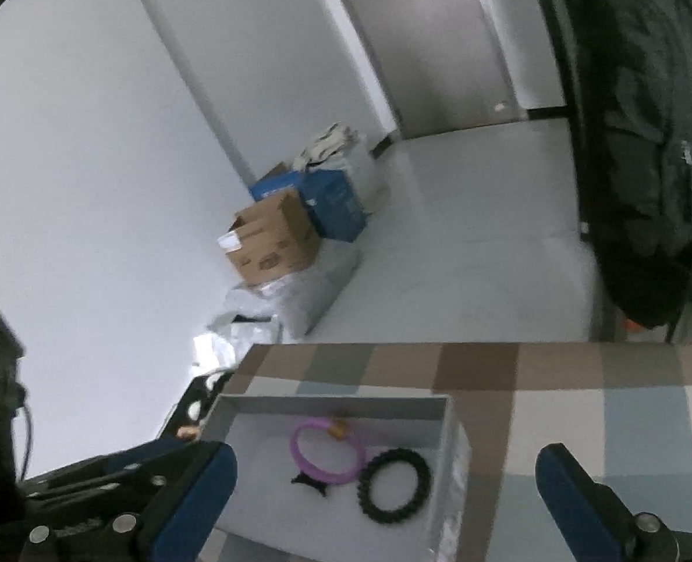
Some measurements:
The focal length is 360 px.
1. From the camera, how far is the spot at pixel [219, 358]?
The camera is 107.7 cm from the spot at pixel [219, 358].
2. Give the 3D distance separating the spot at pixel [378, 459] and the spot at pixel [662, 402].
About 19.8 cm, straight-line.
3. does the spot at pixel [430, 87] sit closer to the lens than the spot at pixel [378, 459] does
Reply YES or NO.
NO
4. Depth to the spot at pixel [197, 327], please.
Close to 112.3 cm.
